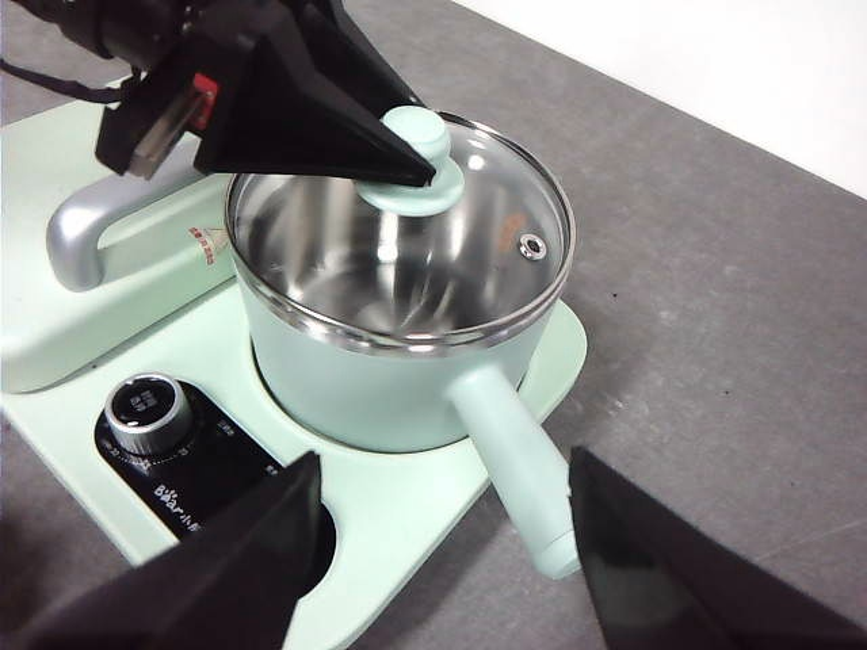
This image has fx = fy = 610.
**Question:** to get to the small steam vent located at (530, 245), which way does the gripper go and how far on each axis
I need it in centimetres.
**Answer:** I'd say 3.7 cm right, 0.7 cm up and 15.9 cm forward.

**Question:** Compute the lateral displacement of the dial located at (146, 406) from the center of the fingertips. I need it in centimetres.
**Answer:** Something like 13.4 cm left.

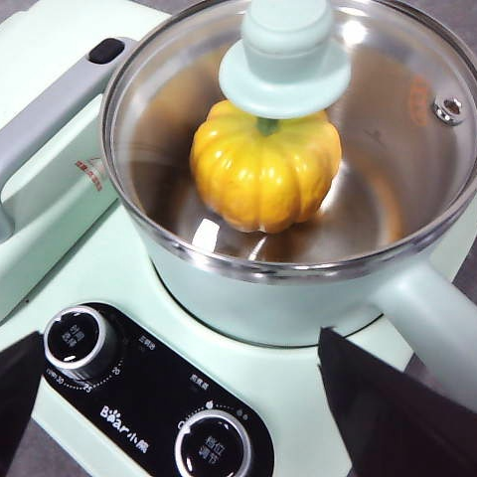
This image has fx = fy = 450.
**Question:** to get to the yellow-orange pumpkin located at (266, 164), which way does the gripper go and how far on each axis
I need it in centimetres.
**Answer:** I'd say 4.3 cm right, 2.5 cm up and 11.7 cm forward.

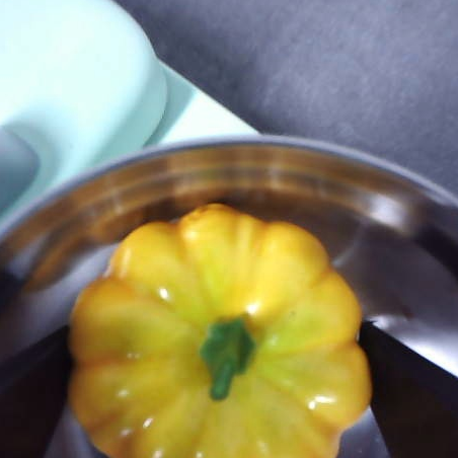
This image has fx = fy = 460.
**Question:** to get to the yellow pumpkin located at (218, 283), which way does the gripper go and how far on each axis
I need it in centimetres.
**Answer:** I'd say 0.0 cm left, 2.2 cm up and 0.9 cm back.

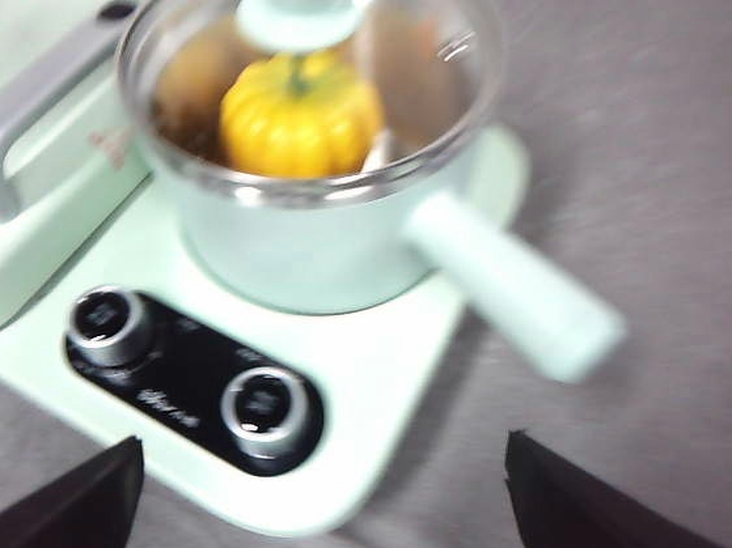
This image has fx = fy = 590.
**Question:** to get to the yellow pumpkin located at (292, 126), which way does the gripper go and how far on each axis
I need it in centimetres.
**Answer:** I'd say 1.5 cm left, 5.3 cm up and 19.0 cm forward.

